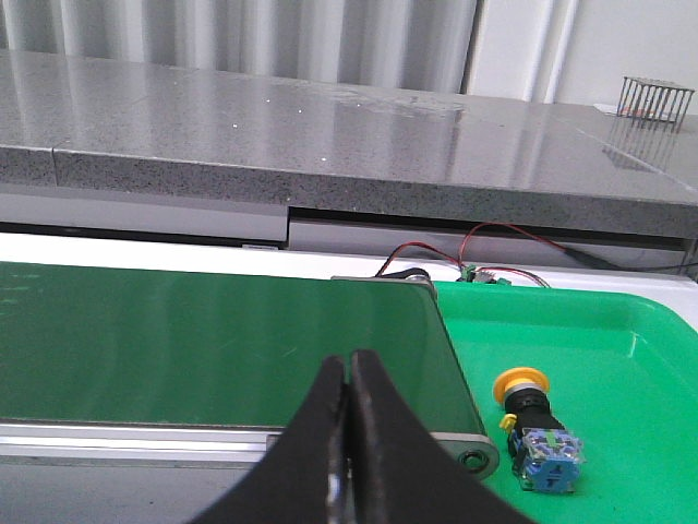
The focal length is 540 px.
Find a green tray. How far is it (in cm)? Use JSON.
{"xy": [612, 329], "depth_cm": 48.6}
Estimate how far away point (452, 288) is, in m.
0.473
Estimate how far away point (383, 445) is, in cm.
7.7
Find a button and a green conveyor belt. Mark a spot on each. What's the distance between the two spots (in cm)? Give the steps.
Button: pixel (536, 428), depth ~ 33.1 cm
Green conveyor belt: pixel (219, 345), depth ~ 31.2 cm
Offset across the image ~ 19.7 cm
Depth offset = 33.1 - 31.2 = 1.9 cm
Distance = sqrt(offset across the image**2 + depth offset**2) = sqrt(19.7**2 + 1.9**2) = 19.8 cm
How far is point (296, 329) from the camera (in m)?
0.333
